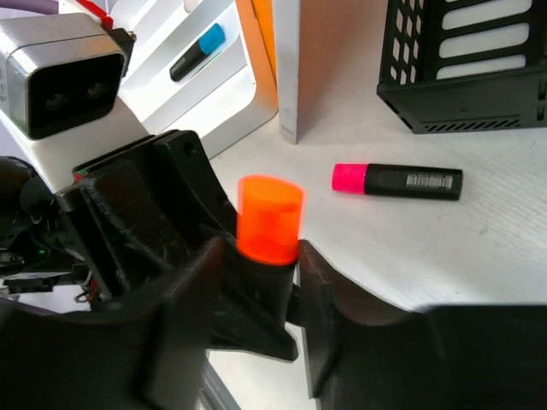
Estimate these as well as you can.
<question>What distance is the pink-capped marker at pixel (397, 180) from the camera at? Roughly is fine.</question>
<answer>27 cm</answer>
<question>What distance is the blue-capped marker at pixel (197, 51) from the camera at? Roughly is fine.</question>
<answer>44 cm</answer>
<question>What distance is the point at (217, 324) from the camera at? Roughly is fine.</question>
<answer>17 cm</answer>
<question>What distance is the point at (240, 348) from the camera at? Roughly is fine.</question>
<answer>17 cm</answer>
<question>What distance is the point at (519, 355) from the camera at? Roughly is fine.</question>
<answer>3 cm</answer>
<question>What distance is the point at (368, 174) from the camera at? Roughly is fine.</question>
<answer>28 cm</answer>
